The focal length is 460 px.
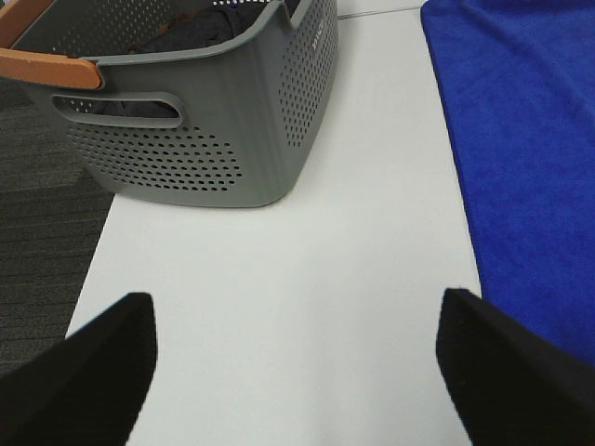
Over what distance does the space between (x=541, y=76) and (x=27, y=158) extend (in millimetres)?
1859

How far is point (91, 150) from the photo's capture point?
0.438m

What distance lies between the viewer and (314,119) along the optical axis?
506mm

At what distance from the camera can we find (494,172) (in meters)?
0.456

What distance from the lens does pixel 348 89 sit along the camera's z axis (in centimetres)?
57.7

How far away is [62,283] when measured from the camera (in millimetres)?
1401

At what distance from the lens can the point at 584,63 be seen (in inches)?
21.12

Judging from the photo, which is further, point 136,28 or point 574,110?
point 136,28

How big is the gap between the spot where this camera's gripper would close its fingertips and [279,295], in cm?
28.9

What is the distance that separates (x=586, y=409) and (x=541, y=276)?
1.153ft

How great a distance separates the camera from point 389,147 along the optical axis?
0.501m

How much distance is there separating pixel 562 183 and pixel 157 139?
37.4cm

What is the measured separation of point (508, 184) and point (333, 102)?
225 mm

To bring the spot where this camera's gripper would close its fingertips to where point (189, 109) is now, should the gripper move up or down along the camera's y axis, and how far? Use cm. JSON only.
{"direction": "up", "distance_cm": 10.5}

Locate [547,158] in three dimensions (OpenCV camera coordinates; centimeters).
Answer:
(24.8, -4.4, 45.7)

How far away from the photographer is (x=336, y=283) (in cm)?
40.4

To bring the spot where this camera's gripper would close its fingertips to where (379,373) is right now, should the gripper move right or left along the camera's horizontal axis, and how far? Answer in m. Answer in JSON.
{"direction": "right", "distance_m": 0.064}

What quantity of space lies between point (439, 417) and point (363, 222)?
18.0cm

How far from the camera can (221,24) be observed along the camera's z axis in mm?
572

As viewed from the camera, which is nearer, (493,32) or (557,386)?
(557,386)

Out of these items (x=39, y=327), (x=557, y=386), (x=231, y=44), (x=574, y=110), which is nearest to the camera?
(x=557, y=386)

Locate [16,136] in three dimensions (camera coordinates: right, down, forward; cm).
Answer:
(-116.6, -27.8, 193.3)

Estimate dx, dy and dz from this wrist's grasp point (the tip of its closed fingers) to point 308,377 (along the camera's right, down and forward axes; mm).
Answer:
(10, 104, 236)

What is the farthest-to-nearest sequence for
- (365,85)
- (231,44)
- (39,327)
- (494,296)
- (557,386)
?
1. (39,327)
2. (365,85)
3. (494,296)
4. (231,44)
5. (557,386)

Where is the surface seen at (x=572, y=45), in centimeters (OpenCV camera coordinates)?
(33.5, -19.1, 56.2)

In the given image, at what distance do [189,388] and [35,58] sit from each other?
0.278m

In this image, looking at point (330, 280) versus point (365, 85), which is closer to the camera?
point (330, 280)
